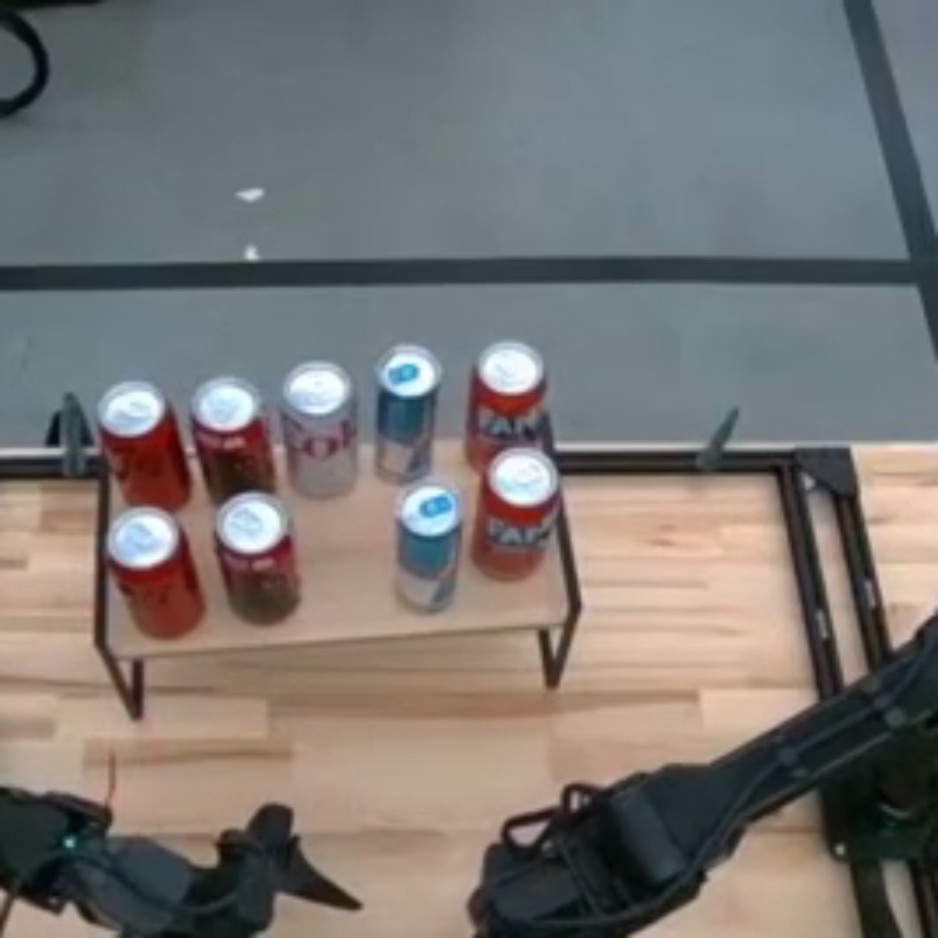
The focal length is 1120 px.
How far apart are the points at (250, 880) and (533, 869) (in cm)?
20.0
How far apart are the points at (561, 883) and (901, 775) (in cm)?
35.7
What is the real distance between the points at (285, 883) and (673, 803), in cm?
34.9
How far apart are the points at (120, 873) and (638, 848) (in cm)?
33.6
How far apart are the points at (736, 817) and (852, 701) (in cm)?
9.5
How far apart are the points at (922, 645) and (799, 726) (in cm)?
8.3
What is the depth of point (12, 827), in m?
0.777
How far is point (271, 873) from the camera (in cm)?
79.6
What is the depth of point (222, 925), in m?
0.786
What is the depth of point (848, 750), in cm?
64.4
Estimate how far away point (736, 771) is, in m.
0.666
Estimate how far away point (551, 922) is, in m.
0.709
